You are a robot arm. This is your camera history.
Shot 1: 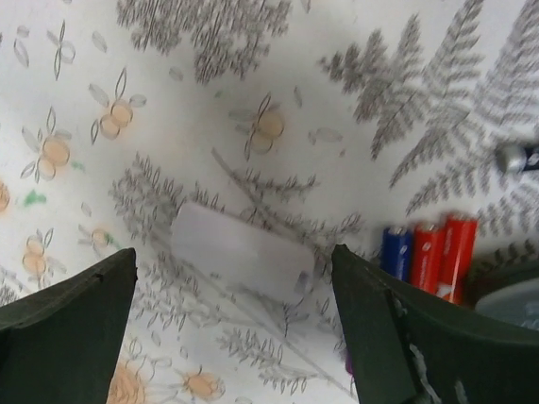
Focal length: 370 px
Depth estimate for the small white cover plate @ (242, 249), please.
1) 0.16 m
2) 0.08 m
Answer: 1
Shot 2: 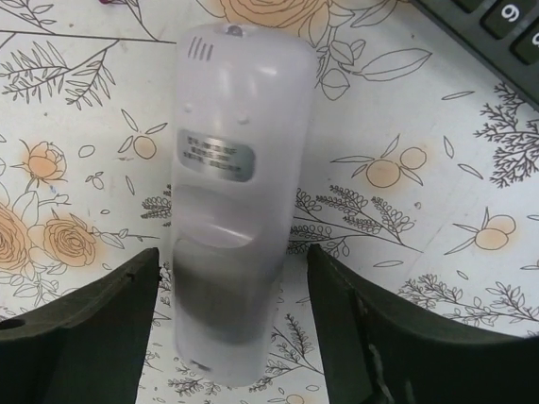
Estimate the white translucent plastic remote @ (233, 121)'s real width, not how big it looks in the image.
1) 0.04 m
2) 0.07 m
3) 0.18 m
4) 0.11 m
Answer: 1
